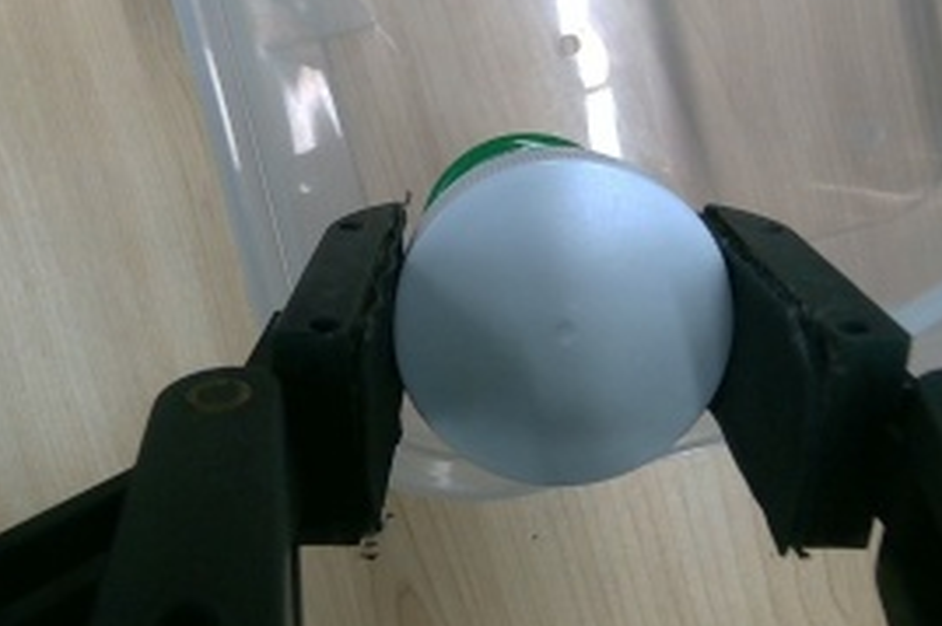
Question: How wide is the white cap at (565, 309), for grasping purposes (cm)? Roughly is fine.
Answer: 4

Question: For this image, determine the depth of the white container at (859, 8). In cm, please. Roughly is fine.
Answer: 22

